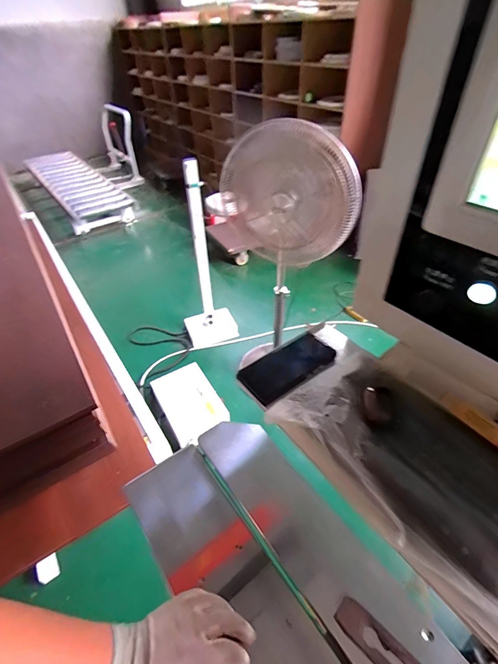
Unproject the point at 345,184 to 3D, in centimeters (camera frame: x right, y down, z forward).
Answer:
(30.4, -46.8, 106.9)

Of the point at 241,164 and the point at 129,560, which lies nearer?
the point at 241,164

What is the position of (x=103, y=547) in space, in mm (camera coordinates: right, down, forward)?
(-591, 874, 1368)

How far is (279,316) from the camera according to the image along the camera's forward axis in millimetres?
1607

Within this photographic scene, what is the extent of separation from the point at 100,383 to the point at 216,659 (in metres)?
1.04

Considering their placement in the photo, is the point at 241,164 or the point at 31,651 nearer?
the point at 31,651

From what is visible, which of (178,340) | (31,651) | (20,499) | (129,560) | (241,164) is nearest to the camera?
(31,651)

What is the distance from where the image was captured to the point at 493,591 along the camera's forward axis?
314 millimetres

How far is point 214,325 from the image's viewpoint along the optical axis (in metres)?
2.20

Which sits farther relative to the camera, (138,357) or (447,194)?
(138,357)

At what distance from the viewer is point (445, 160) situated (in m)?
0.40

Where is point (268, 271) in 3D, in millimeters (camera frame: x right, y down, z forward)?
(137, -438, 2427)

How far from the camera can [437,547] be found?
0.35 meters

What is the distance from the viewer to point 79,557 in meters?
1.34

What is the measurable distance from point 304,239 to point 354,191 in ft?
0.78

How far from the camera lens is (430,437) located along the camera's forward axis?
1.405 ft

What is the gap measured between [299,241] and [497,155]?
0.92m

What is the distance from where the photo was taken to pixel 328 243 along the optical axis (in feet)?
4.11

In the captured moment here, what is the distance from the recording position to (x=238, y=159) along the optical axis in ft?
3.80

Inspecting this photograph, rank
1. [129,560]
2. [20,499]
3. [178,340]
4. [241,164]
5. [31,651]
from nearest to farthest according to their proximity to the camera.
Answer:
[31,651] → [20,499] → [241,164] → [129,560] → [178,340]

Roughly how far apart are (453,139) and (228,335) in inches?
72.76

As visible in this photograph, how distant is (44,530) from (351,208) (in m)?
1.31

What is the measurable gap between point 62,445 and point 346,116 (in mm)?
2458
